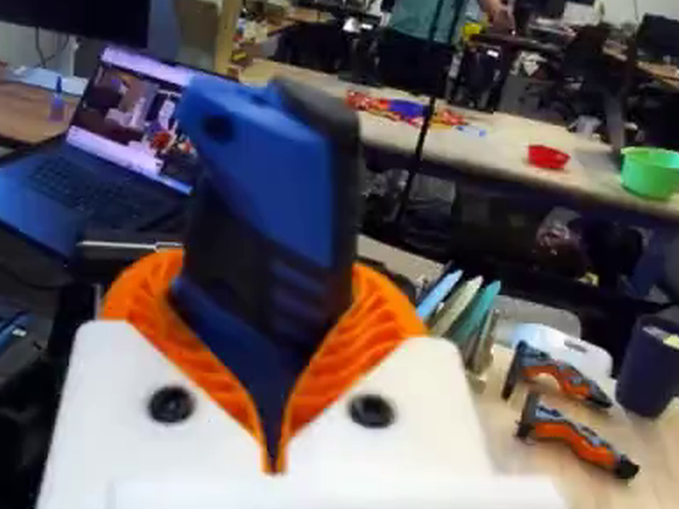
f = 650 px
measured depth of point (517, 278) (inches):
98
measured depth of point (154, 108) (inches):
42
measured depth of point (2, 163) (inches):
40
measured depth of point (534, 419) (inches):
28
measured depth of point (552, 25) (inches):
219
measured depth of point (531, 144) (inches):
100
